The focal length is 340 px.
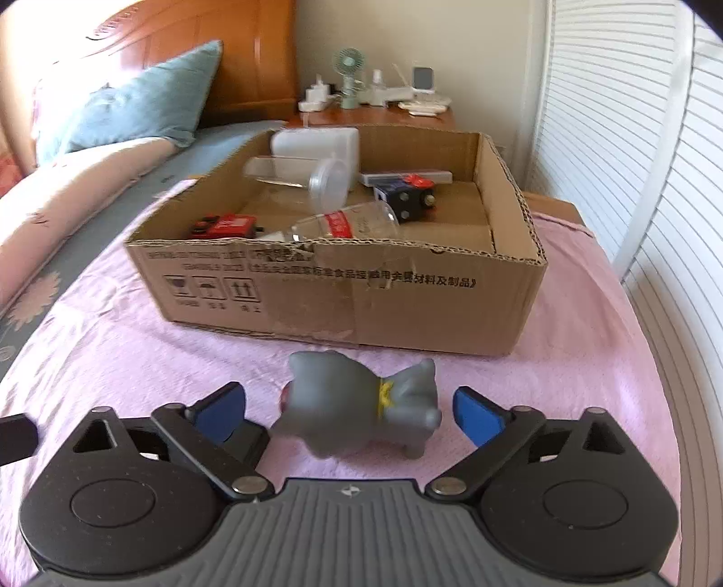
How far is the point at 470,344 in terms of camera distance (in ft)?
0.613

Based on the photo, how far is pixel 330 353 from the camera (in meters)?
0.157

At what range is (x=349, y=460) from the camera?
0.160 m

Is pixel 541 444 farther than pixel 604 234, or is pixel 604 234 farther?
pixel 604 234

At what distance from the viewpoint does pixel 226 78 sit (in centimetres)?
87.7

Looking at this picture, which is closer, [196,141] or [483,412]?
[483,412]

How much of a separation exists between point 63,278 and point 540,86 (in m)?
1.425

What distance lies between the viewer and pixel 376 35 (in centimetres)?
86.3

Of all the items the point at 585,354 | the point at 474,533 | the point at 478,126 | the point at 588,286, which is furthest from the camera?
the point at 478,126

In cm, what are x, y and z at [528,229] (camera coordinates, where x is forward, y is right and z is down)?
(16.5, 9.8, -4.5)

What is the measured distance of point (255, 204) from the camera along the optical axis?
1.052 feet

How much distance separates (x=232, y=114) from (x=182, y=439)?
1178 millimetres

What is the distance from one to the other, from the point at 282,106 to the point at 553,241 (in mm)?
958

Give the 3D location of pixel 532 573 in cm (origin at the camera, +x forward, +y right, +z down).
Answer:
(3.3, 2.7, 3.9)

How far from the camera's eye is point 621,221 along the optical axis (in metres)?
0.491

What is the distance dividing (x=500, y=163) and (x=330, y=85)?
0.960 m

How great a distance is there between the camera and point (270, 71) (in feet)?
2.786

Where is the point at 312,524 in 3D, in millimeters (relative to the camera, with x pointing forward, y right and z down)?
(48, -7, 36)

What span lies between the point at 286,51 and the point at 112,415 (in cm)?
111.8

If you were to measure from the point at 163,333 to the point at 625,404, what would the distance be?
330mm

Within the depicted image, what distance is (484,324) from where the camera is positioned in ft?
0.570

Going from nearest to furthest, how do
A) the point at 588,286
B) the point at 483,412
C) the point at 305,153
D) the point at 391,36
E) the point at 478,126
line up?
1. the point at 483,412
2. the point at 588,286
3. the point at 305,153
4. the point at 391,36
5. the point at 478,126

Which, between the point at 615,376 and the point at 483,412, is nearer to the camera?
the point at 483,412
